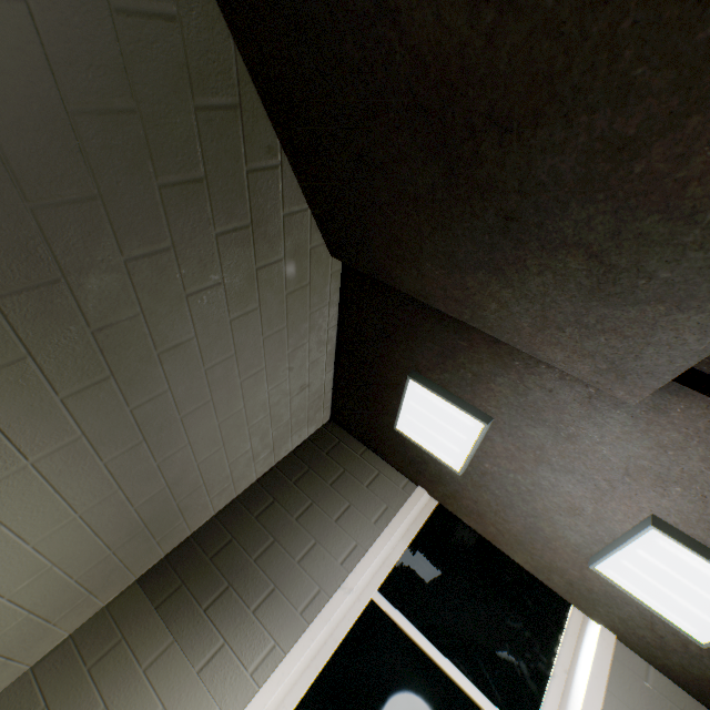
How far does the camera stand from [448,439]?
6.84 feet

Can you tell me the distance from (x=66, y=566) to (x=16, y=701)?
0.70 metres

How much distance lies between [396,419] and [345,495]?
0.69m

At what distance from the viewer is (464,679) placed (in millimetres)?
1951

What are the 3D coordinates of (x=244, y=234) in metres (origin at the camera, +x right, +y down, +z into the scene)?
(-0.45, -0.49, 1.45)

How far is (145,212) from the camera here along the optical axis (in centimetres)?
112

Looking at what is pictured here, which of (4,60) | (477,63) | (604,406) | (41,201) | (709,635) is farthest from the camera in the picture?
(709,635)

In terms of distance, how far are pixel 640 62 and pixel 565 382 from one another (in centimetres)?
121

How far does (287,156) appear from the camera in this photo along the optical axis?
1.41m

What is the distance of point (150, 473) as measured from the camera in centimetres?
169

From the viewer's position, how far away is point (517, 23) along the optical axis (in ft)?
2.01

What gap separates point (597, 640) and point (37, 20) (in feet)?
10.9

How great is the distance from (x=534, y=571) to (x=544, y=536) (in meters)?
0.38

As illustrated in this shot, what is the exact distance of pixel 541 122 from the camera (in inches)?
28.1

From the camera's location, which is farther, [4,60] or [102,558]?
[102,558]

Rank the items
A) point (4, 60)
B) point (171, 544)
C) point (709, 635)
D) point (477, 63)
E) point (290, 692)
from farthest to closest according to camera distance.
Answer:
point (171, 544)
point (290, 692)
point (709, 635)
point (4, 60)
point (477, 63)

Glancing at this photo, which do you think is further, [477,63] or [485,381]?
[485,381]

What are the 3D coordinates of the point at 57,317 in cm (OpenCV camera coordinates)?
(-90, -11, 108)

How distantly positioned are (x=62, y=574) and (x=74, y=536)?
22 cm

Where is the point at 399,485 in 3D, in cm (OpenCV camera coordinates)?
(33, 95, 260)

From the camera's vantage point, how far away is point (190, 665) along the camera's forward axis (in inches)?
69.5

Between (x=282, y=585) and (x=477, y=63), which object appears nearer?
(x=477, y=63)

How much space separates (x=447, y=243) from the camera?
1.21 m
